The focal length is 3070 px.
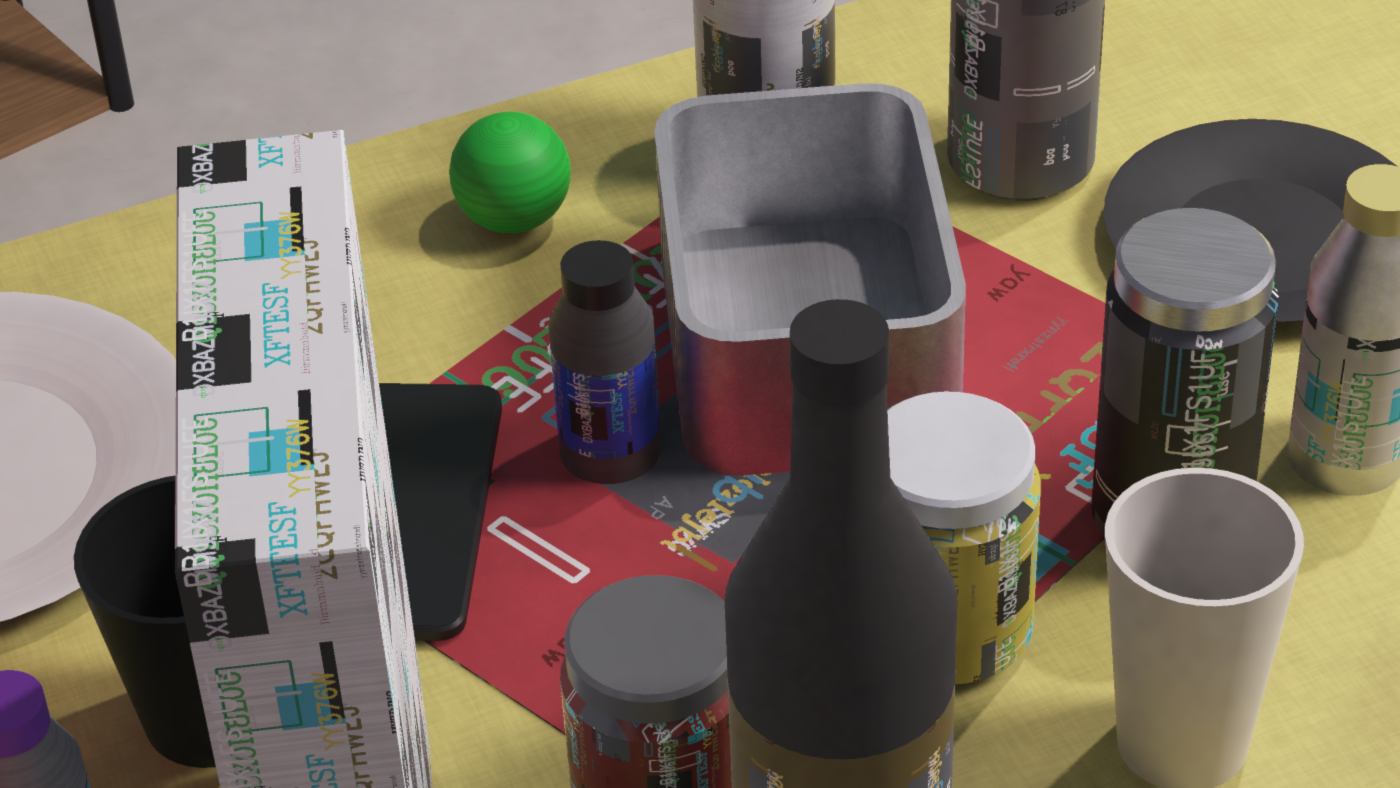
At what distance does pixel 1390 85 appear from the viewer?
1.509 meters

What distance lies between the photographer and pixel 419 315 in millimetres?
1405

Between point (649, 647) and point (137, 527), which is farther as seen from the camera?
point (137, 527)

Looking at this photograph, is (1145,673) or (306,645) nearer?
(306,645)

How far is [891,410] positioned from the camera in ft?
3.909

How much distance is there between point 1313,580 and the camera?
4.133ft

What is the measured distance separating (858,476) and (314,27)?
1.777 metres

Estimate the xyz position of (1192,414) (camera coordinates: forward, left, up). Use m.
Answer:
(1.203, -0.193, -0.008)

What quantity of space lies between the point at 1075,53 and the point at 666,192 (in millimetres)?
204

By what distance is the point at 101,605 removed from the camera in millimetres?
1141

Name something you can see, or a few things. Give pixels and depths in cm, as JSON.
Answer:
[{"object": "bottle", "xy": [604, 367], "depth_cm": 127.1}, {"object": "jar", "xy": [1184, 351], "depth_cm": 118.2}]

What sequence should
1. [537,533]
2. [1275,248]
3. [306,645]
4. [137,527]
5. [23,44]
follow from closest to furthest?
[306,645] → [137,527] → [537,533] → [1275,248] → [23,44]

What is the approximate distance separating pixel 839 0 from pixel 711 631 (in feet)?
5.299

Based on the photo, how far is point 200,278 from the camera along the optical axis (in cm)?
95.2

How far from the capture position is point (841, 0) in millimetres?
2651

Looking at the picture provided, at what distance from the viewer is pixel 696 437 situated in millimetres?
1312

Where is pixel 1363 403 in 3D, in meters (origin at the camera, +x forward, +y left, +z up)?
(1.261, -0.272, -0.004)

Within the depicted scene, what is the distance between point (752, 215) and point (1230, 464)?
30.0cm
